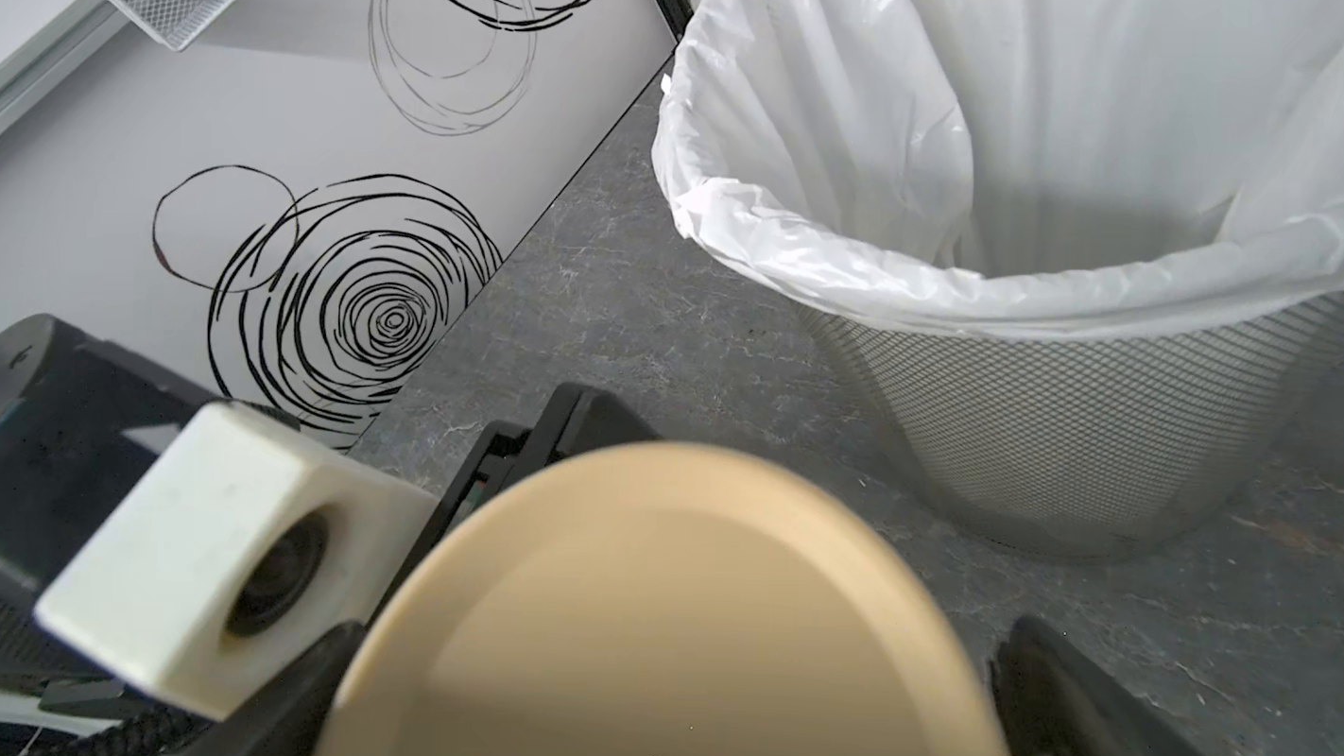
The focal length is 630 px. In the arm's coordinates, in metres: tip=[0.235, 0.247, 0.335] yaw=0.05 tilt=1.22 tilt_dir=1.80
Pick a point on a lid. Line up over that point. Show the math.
Lid: at (665, 658)
Where the gripper would land: (694, 651)
Gap right in the picture ≈ 0.006 m (measured in the arm's xy plane; from this camera angle, the point appears left of the landing spot)
Gap up in the picture ≈ -0.004 m
Picture right, in the arm's axes = (cos(yaw), sin(yaw)) = (cos(0.05), sin(0.05)) = (0.999, 0.050)
Picture up, in the arm's axes = (-sin(yaw), cos(yaw)) = (-0.050, 0.999)
Move = gap right × picture right + gap up × picture up = 0.006 × (0.999, 0.050) + (-0.004) × (-0.050, 0.999) = (0.006, -0.004) m
New position = tip + move = (0.235, 0.247) + (0.006, -0.004) = (0.241, 0.243) m
Length of the move = √(0.006² + (-0.004)²) = 0.007 m
Lined up before the move (within 0.02 m)? 0.007 < 0.02, so yes
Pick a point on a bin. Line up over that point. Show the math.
Bin: at (1077, 432)
Where the gripper would land: (694, 651)
Gap right in the picture ≈ 0.080 m
Gap up in the picture ≈ 0.087 m
Picture right, in the arm's axes = (cos(yaw), sin(yaw)) = (cos(0.05), sin(0.05)) = (0.999, 0.050)
Picture up, in the arm's axes = (-sin(yaw), cos(yaw)) = (-0.050, 0.999)
Move = gap right × picture right + gap up × picture up = 0.080 × (0.999, 0.050) + 0.087 × (-0.050, 0.999) = (0.076, 0.091) m
New position = tip + move = (0.235, 0.247) + (0.076, 0.091) = (0.311, 0.338) m
Length of the move = √(0.076² + 0.091²) = 0.119 m
Lined up before the move (within 0.02 m)? 0.119 ≥ 0.02, so no
